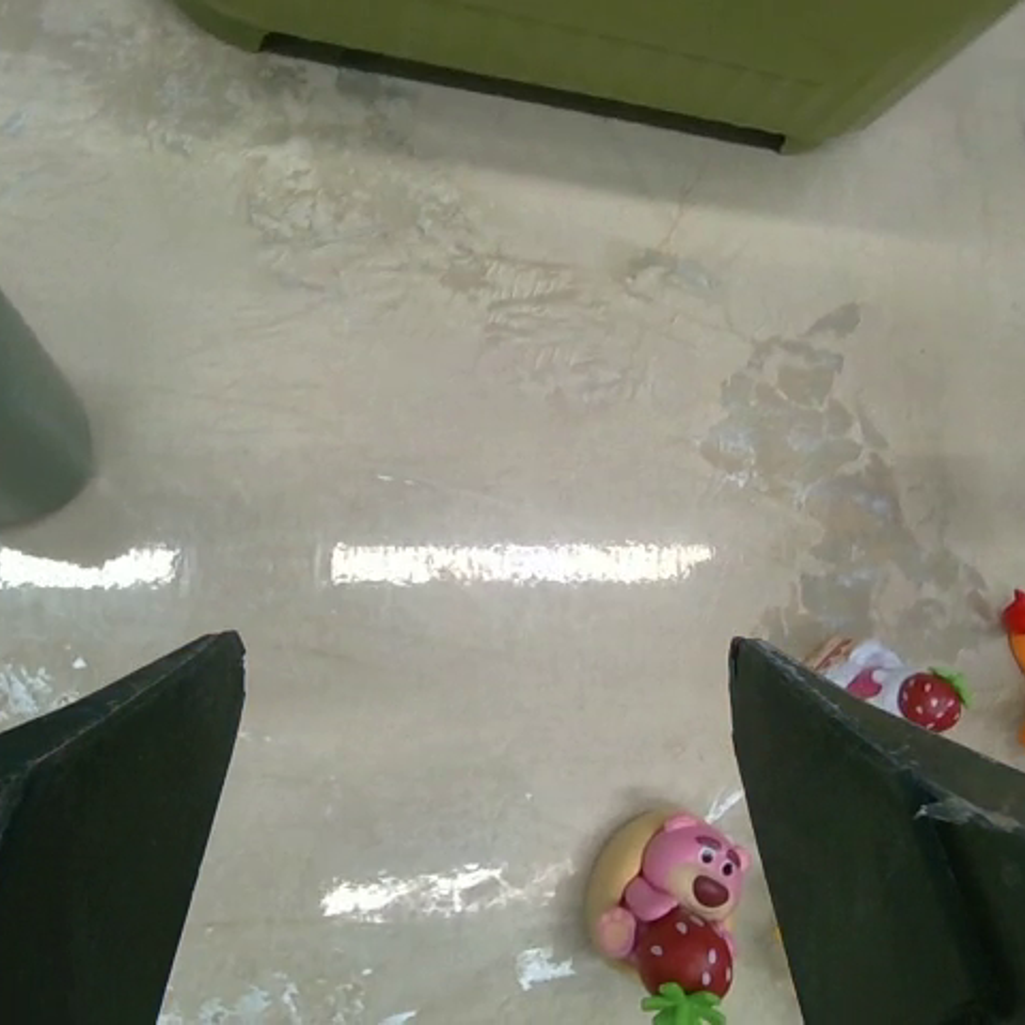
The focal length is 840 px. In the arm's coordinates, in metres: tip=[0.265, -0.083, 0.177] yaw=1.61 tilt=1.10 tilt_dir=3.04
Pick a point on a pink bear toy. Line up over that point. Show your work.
Pink bear toy: at (692, 870)
Spot straight below the gripper: (378, 688)
Offset right in the image ≈ 0.106 m
Offset up in the image ≈ -0.062 m
Image right, in the arm's axes = (cos(yaw), sin(yaw)) = (cos(1.61), sin(1.61)) = (-0.039, 0.999)
Image up, in the arm's axes = (-sin(yaw), cos(yaw)) = (-0.999, -0.039)
Move = offset right · image right + offset up · image up = 0.106 · (-0.039, 0.999) + (-0.062) · (-0.999, -0.039) = (0.058, 0.108) m
New position = tip + move = (0.265, -0.083) + (0.058, 0.108) = (0.323, 0.025) m
Distance to move = √(0.058² + 0.108²) = 0.123 m
Already lined up (within 0.02 m)? 0.123 ≥ 0.02, so no
